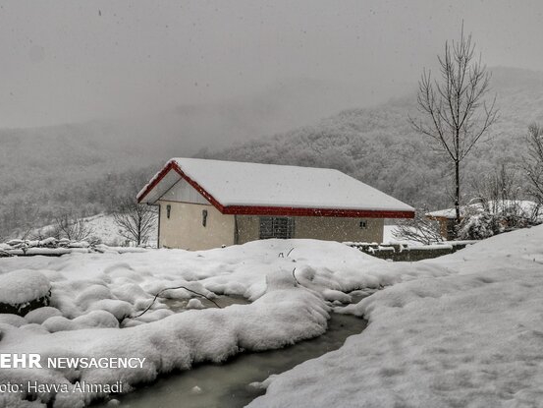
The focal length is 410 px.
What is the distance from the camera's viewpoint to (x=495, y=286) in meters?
5.87

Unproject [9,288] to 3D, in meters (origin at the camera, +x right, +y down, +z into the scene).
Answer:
(-2.72, 0.88, 4.24)

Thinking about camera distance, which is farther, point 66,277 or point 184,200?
point 184,200

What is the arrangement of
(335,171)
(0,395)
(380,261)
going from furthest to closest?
(335,171), (380,261), (0,395)

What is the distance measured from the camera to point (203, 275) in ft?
22.9

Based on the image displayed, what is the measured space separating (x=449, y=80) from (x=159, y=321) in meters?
16.2

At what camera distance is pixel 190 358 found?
3.61 meters

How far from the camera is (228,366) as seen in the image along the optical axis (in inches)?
142

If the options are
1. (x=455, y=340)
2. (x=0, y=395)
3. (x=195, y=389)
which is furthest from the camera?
(x=455, y=340)

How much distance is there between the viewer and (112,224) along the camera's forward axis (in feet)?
144

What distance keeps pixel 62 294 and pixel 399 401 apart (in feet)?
13.0

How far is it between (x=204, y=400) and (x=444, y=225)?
82.1ft

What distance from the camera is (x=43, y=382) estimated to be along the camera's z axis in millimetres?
2807

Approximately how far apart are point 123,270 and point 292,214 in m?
9.33

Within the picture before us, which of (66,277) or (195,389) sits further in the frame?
(66,277)

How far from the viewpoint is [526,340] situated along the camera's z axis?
3.83 m

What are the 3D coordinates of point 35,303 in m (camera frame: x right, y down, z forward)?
(-2.53, 1.06, 4.39)

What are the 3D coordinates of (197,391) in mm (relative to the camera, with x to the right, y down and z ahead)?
(-562, 1429, 3131)

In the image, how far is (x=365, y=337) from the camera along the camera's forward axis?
13.9 ft

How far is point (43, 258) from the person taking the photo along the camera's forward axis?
7267 mm

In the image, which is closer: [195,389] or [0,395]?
[0,395]

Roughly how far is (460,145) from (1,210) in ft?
227

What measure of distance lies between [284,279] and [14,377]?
3.38 m
